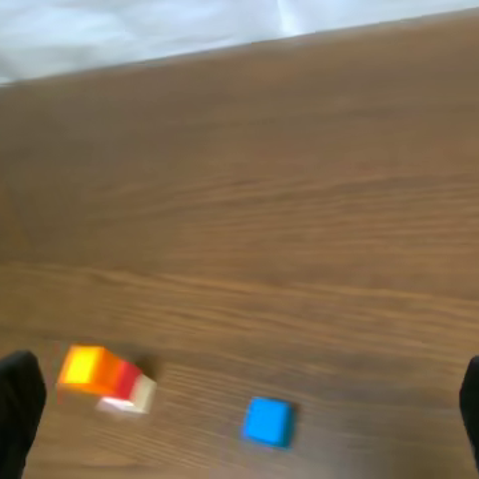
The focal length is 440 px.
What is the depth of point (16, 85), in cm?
79.8
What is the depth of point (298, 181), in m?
0.446
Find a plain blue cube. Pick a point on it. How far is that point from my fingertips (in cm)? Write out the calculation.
Where the fingertips would meet: at (250, 378), depth ≈ 9.9 cm
Plain blue cube: at (268, 427), depth ≈ 28.9 cm
Ahead = object depth − fingertip depth = 28.9 − 9.9 = 19.0 cm
Right of the fingertips ≈ 1.2 cm
Down from the fingertips ≈ 9.1 cm
Straight-line distance = √(ahead² + right² + down²) = √(19.0² + 1.2² + 9.1²) = 21.1 cm
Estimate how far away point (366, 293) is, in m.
0.350
